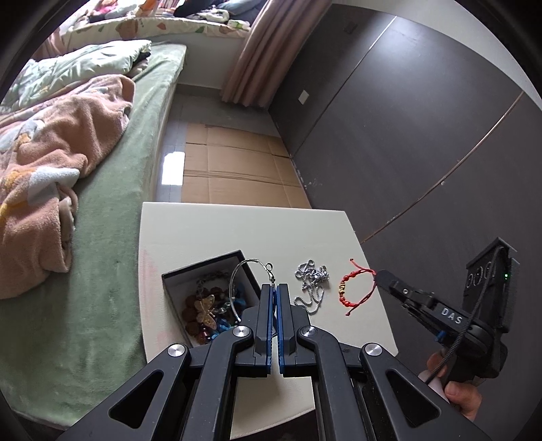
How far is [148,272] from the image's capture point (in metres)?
0.24

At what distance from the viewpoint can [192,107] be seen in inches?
47.65

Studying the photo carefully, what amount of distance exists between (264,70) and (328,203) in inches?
42.42

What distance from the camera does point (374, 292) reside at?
391mm

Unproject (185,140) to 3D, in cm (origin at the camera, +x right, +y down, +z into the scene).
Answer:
(-48.9, -53.6, 101.6)

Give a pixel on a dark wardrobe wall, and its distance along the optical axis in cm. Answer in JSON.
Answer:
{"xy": [406, 118], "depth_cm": 59.1}

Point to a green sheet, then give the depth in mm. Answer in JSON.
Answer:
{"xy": [112, 210], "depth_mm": 252}

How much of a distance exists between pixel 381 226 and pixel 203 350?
82.5 centimetres

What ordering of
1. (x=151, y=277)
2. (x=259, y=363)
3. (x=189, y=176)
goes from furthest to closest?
(x=189, y=176), (x=151, y=277), (x=259, y=363)

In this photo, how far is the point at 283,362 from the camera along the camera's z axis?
68mm

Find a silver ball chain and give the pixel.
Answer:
(313, 281)

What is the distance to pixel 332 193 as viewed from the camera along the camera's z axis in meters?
0.99

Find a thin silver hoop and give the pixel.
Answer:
(236, 275)

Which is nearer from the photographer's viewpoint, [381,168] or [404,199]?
[404,199]

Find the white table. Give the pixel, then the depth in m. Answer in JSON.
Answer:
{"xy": [203, 231], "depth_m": 0.309}

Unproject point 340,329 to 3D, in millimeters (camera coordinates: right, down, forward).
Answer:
(116, 160, 319)

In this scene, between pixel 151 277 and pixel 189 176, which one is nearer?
pixel 151 277

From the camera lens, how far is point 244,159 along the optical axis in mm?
1118

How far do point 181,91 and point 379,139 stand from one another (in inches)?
56.80

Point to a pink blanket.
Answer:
(44, 169)

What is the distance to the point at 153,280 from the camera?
23.9 centimetres

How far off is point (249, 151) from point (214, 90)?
731 mm

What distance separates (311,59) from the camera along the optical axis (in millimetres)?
1037
